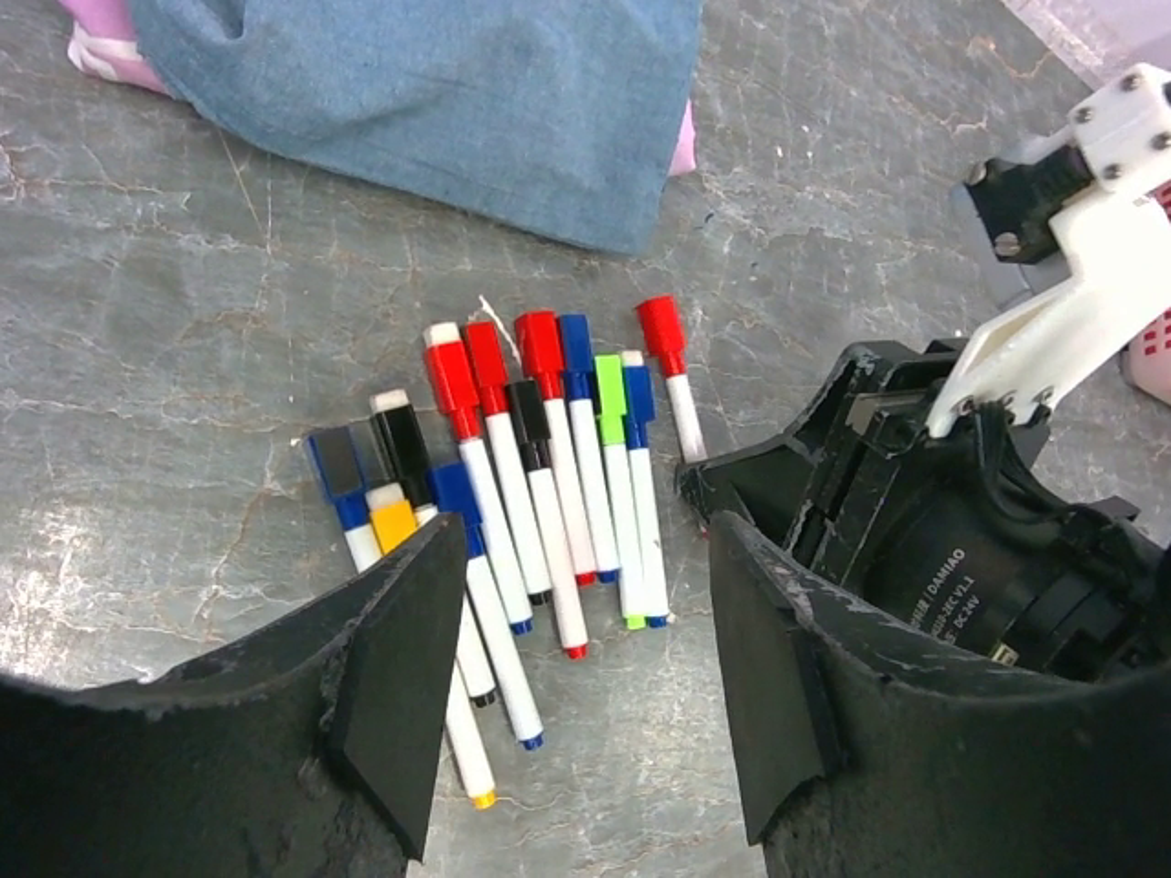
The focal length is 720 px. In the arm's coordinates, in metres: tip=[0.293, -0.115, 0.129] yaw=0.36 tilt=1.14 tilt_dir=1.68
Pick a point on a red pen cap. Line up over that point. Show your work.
Red pen cap: at (449, 366)
Spot straight below the gripper: (426, 551)
Offset right in the picture ≈ 0.001 m
Offset up in the picture ≈ 0.064 m
Picture right, in the arm's axes = (cos(yaw), sin(yaw)) = (cos(0.36), sin(0.36)) = (0.936, 0.352)
Picture up, in the arm's axes = (-sin(yaw), cos(yaw)) = (-0.352, 0.936)
Move = offset right × picture right + offset up × picture up = 0.001 × (0.936, 0.352) + 0.064 × (-0.352, 0.936) = (-0.022, 0.060) m
Target = tip + move = (0.293, -0.115) + (-0.022, 0.060) = (0.271, -0.055) m
Length of the move = √((-0.022)² + 0.060²) = 0.064 m
Lined up to begin with (within 0.02 m)? 0.064 ≥ 0.02, so no
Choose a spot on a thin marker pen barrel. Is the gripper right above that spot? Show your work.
Thin marker pen barrel: at (538, 339)
Spot straight below the gripper: (426, 551)
Offset right in the picture ≈ 0.035 m
Offset up in the picture ≈ 0.079 m
Picture right, in the arm's axes = (cos(yaw), sin(yaw)) = (cos(0.36), sin(0.36)) = (0.936, 0.352)
Picture up, in the arm's axes = (-sin(yaw), cos(yaw)) = (-0.352, 0.936)
Move = offset right × picture right + offset up × picture up = 0.035 × (0.936, 0.352) + 0.079 × (-0.352, 0.936) = (0.005, 0.086) m
Target = tip + move = (0.293, -0.115) + (0.005, 0.086) = (0.298, -0.029) m
Length of the move = √(0.005² + 0.086²) = 0.086 m
Lined up (within 0.02 m)? 0.086 ≥ 0.02, so no
